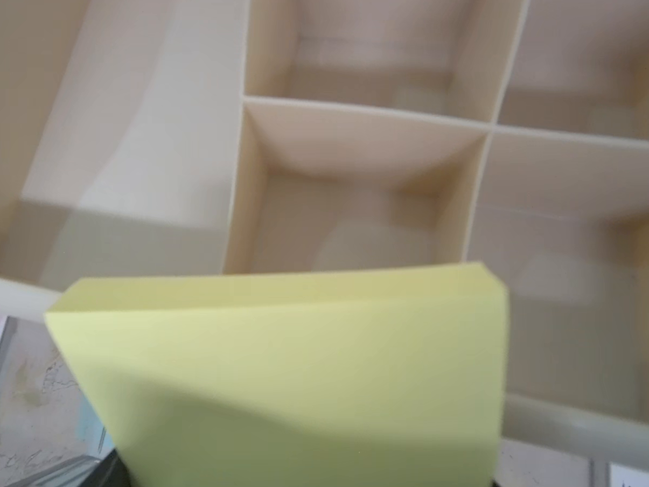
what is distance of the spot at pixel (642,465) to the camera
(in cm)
7.1 cm.
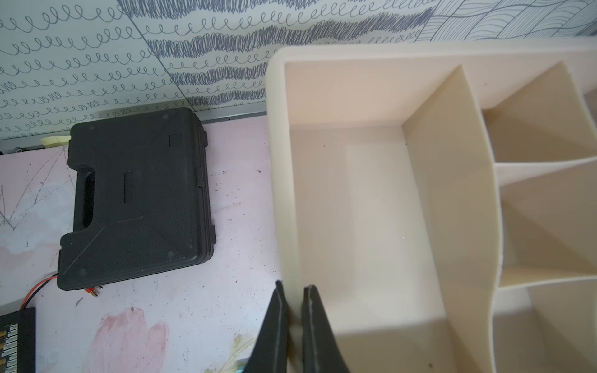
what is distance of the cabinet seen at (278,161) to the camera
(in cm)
8.8 cm.
